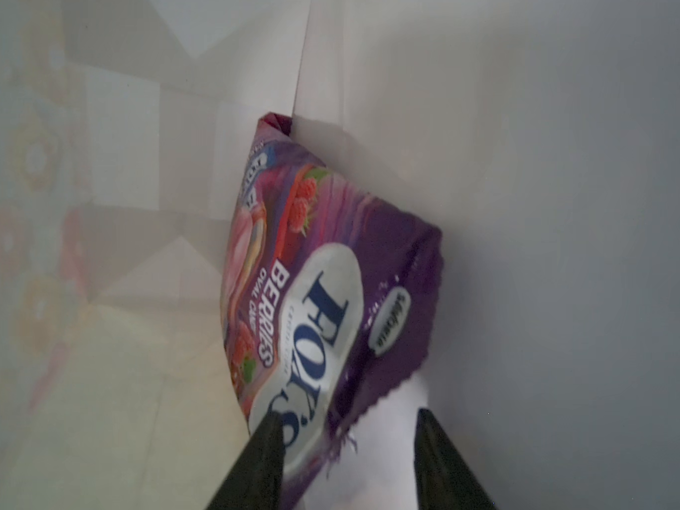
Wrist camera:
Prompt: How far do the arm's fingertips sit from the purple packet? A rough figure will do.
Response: About 4 cm.

